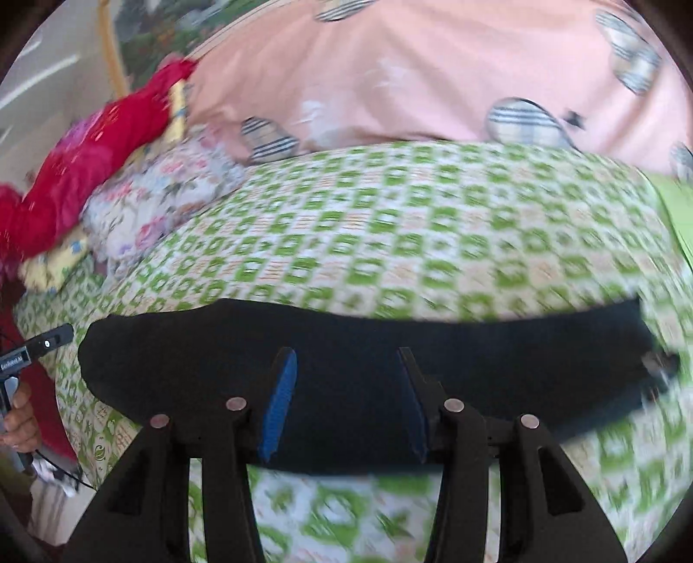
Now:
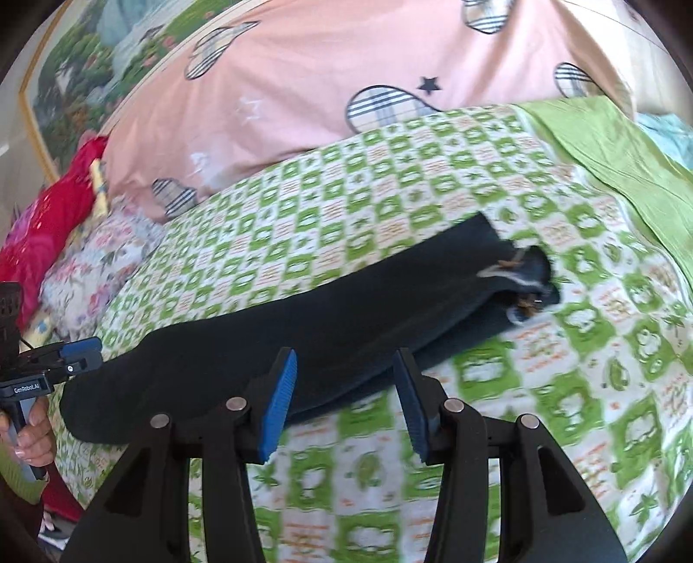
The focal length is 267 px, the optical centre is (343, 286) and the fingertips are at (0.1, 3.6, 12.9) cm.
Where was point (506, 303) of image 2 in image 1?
[644, 390]
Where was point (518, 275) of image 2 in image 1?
[664, 372]
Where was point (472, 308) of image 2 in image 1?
[626, 388]
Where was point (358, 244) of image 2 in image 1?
[510, 274]
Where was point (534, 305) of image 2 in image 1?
[656, 397]
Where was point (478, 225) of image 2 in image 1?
[635, 309]
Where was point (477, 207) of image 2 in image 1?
[619, 278]
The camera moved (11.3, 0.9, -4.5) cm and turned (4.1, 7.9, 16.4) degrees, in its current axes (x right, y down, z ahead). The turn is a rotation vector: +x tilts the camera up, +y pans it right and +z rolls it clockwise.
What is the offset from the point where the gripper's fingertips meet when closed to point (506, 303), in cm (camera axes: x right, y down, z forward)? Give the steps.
In image 1: (644, 390)
Lens distortion: too large to triangulate
Depth by eye ~ 15.6 cm
Right of the camera ~ 11.0 cm
Down from the camera ~ 1.2 cm
From the fingertips = (right, down, depth) - fingertips = (11.0, 1.2, 15.6) - (0.1, 3.6, 12.9) = (10.9, -2.4, 2.7) cm
Would the fingertips close on that exact spot? no
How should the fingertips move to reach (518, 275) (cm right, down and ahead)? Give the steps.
In image 1: (664, 372)
Lens distortion: too large to triangulate
Depth by eye ~ 14.1 cm
Right of the camera ~ 11.0 cm
Down from the camera ~ -0.7 cm
From the fingertips = (right, down, depth) - fingertips = (11.0, -0.7, 14.1) - (0.1, 3.6, 12.9) = (10.9, -4.3, 1.2) cm
Would the fingertips close on that exact spot? no
